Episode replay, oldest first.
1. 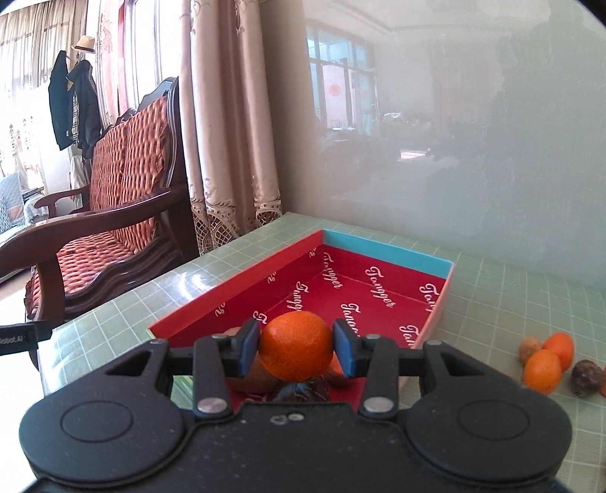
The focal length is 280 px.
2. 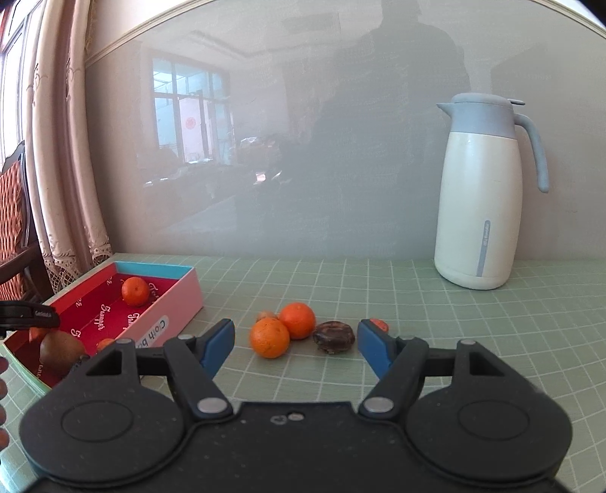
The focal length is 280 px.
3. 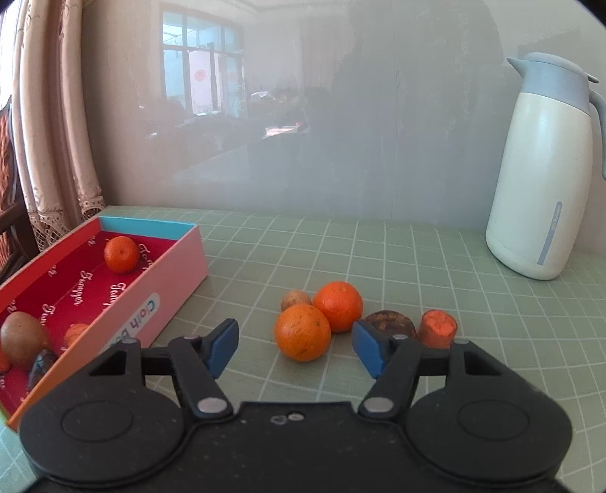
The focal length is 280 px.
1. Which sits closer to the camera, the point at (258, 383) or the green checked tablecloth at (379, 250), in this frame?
Weighing the point at (258, 383) against the green checked tablecloth at (379, 250) for camera distance, the nearer is the point at (258, 383).
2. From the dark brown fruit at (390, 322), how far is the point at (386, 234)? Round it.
distance from the dark brown fruit at (390, 322) to the point at (386, 234) is roughly 7 inches
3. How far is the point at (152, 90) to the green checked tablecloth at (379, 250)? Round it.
Going straight from the point at (152, 90) to the green checked tablecloth at (379, 250) covers 18 inches.
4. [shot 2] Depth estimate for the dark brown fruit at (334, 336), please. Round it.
The z-distance from the camera to the dark brown fruit at (334, 336) is 10 inches.
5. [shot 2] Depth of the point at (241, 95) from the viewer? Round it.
Along the camera's viewing axis, the point at (241, 95) is 17 inches out.
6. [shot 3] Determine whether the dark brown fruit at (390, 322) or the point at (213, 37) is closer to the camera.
Of the dark brown fruit at (390, 322) and the point at (213, 37), the shallower in depth is the dark brown fruit at (390, 322).
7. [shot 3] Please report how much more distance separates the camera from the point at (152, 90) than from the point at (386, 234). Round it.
Seen from the camera, the point at (152, 90) lies further off than the point at (386, 234) by about 2 inches.
